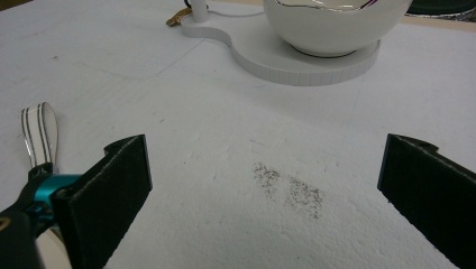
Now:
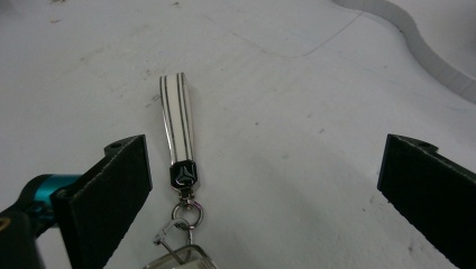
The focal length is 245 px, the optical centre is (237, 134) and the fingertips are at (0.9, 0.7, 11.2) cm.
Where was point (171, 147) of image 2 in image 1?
[31, 158]
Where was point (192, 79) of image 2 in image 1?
[62, 108]
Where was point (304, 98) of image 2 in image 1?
[152, 102]
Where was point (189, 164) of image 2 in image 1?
[46, 165]
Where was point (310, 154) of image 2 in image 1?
[151, 137]
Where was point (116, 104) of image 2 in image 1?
out of view
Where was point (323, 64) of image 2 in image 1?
[170, 77]
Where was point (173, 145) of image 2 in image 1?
[33, 156]
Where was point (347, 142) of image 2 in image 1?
[179, 124]
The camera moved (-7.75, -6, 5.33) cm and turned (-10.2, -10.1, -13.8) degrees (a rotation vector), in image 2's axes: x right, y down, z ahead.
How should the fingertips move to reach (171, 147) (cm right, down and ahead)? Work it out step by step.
Match in image 1: (31, 158)
Lens distortion: small
Corrected for the turn = (31, 158) rotated by (10.2, 10.1, 13.8) degrees = (98, 74)
Parallax in x = 98 - 171 = -73 px
Pixels from centre = 98 - 237 = -139 px
Depth = (focal length × move right - pixels from centre × move ahead) / parallax = (245 × (-7.75) - (-139) × 5.33) / (-73) = (-1898.75 - (-740.87)) / (-73) = -1157.88 / (-73) = 15.9 cm
Right of the camera = (x - centre x) × depth / focal length = (171 - 237) × 15.9 / 245 = -4.3 cm
Down from the camera = (y - centre y) × depth / focal length = (147 - 134) × 15.9 / 245 = 0.8 cm
Offset = (right, down, depth) - fingertips = (-4.3, 0.8, 15.9) - (0.9, 0.7, 11.2) = (-5.2, 0.1, 4.7) cm
Between the fingers? no
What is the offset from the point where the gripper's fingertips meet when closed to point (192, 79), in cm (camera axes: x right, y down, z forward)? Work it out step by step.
Match in image 1: (62, 108)
Lens distortion: small
Corrected for the turn = (62, 108) rotated by (10.2, 10.1, 13.8) degrees = (129, 33)
Parallax in x = 129 - 192 = -63 px
Pixels from centre = 129 - 237 = -108 px
Depth = (focal length × move right - pixels from centre × move ahead) / parallax = (245 × (-7.75) - (-108) × 5.33) / (-63) = (-1898.75 - (-575.64)) / (-63) = -1323.11 / (-63) = 21.0 cm
Right of the camera = (x - centre x) × depth / focal length = (192 - 237) × 21.0 / 245 = -3.9 cm
Down from the camera = (y - centre y) × depth / focal length = (79 - 134) × 21.0 / 245 = -4.7 cm
Offset = (right, down, depth) - fingertips = (-3.9, -4.7, 21.0) - (0.9, 0.7, 11.2) = (-4.8, -5.4, 9.8) cm
Between the fingers? no
